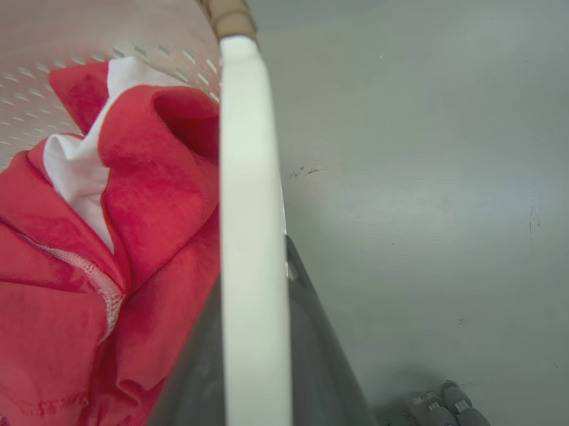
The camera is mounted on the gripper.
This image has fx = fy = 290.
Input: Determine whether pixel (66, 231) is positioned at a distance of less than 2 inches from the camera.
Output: no
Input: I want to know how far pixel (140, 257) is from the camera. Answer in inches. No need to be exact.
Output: 6
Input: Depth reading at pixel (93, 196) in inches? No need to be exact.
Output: 6
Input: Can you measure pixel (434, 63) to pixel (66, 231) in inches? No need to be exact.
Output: 15
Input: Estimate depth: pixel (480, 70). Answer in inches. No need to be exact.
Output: 13
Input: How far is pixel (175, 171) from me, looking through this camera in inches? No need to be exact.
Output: 5
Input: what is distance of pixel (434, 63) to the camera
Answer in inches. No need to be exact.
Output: 14
